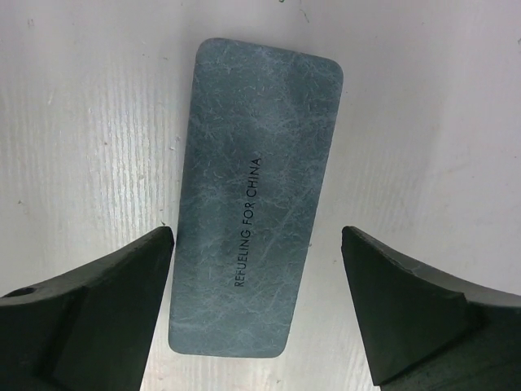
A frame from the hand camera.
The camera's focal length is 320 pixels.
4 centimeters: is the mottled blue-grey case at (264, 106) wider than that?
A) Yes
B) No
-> A) Yes
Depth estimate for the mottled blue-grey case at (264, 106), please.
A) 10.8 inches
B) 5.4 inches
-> B) 5.4 inches
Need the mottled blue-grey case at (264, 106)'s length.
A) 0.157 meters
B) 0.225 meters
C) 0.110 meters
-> A) 0.157 meters
